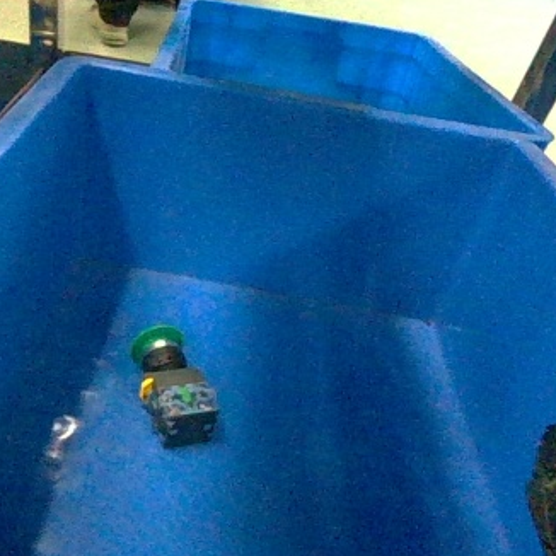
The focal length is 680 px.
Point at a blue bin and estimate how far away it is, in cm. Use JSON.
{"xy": [347, 62], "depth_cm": 93.0}
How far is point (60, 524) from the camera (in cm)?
36.6
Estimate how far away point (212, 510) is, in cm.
39.1
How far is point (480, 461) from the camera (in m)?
0.453
